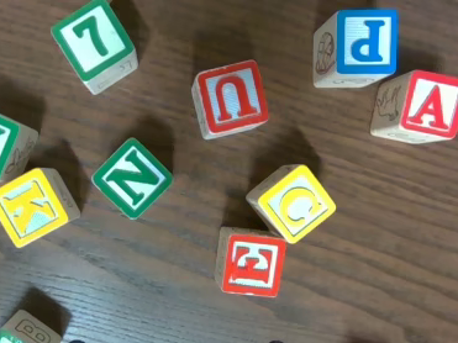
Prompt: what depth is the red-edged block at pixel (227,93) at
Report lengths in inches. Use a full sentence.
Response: Measured from the camera, the red-edged block at pixel (227,93) is 7.5 inches away.

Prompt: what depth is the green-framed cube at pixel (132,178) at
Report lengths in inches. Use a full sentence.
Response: Measured from the camera, the green-framed cube at pixel (132,178) is 7.6 inches away.

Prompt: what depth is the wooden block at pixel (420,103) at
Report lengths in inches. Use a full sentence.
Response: Measured from the camera, the wooden block at pixel (420,103) is 7.6 inches away.

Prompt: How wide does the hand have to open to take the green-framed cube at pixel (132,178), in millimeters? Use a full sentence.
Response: Measured across, the green-framed cube at pixel (132,178) comes to 30 millimeters.

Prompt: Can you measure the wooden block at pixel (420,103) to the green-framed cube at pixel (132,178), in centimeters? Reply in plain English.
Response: Straight-line distance, the wooden block at pixel (420,103) to the green-framed cube at pixel (132,178): 14.5 centimeters.

